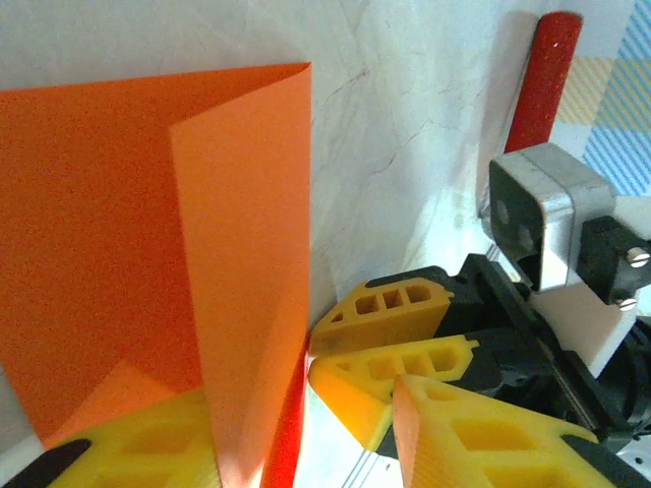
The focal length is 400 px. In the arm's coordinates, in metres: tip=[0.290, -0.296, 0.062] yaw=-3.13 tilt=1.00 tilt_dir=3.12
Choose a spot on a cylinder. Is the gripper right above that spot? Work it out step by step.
Cylinder: pixel (544, 71)
Going straight down, the gripper lands at: (192, 330)
Offset right in the image ≈ 0.416 m
Offset up in the image ≈ 0.043 m
Image right, in the arm's axes = (cos(yaw), sin(yaw)) = (cos(-3.13), sin(-3.13)) = (-1.000, -0.012)
Image up, in the arm's axes = (-sin(yaw), cos(yaw)) = (0.012, -1.000)
Move = offset right × image right + offset up × image up = 0.416 × (-1.000, -0.012) + 0.043 × (0.012, -1.000) = (-0.415, -0.048) m
Target = tip + move = (0.290, -0.296) + (-0.415, -0.048) = (-0.125, -0.344) m
Distance to move = √((-0.415)² + (-0.048)²) = 0.418 m
Lined up (within 0.02 m)? 0.418 ≥ 0.02, so no
